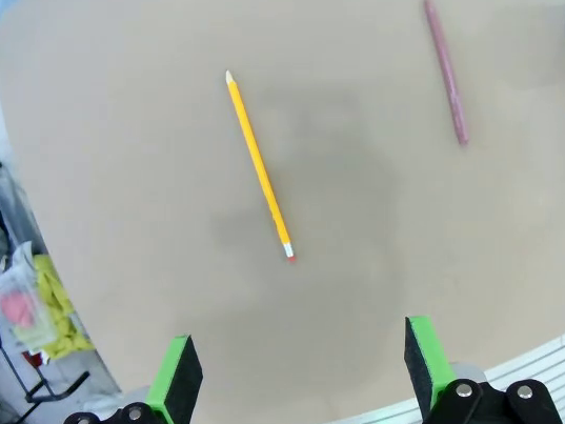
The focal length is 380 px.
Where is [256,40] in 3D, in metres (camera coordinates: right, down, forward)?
(-0.025, -0.156, 0.325)

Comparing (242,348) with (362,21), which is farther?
(242,348)

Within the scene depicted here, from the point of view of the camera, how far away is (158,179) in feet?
1.176

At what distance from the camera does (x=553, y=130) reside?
308 mm

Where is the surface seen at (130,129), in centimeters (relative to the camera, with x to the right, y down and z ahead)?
(-14.9, -8.2, 35.2)

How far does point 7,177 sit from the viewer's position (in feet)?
4.718

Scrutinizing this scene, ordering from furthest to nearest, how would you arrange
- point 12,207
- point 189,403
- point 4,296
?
1. point 12,207
2. point 4,296
3. point 189,403

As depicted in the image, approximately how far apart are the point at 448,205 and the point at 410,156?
6.0cm

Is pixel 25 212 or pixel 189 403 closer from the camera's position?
pixel 189 403

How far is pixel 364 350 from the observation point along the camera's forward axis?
37.1 cm

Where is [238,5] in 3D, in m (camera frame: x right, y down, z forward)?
(-0.042, -0.192, 0.319)

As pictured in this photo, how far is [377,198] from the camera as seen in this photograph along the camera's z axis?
13.43 inches

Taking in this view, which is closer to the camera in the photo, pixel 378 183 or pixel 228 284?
pixel 378 183

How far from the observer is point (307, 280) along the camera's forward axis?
1.189ft

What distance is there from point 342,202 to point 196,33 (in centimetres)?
21.1

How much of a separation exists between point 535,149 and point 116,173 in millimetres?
418

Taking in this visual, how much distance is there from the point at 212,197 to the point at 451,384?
0.293 metres

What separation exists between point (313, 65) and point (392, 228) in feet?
0.545

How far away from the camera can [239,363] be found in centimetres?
38.8

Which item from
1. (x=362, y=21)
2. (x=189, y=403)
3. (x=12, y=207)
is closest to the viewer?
(x=189, y=403)

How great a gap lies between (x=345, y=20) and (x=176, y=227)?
25.3 centimetres

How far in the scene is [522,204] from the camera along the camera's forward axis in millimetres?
326

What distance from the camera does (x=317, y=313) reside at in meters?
0.368
